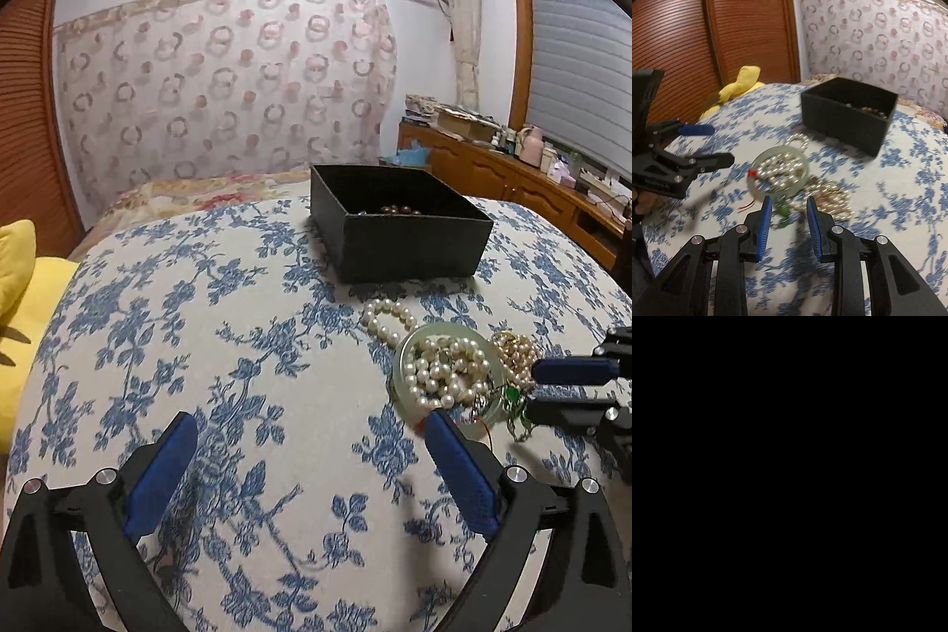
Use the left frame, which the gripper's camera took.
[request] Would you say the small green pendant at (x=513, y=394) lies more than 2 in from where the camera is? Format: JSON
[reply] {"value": true}
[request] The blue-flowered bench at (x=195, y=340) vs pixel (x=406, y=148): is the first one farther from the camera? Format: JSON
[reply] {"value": false}
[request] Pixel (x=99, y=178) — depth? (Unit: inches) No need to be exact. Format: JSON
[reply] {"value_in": 59}
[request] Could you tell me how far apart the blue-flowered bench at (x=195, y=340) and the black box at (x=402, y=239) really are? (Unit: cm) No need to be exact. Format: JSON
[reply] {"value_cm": 16}
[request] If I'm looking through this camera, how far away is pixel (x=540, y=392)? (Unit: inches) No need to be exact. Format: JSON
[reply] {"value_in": 6}
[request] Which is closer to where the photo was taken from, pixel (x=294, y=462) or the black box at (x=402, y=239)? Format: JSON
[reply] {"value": "pixel (x=294, y=462)"}
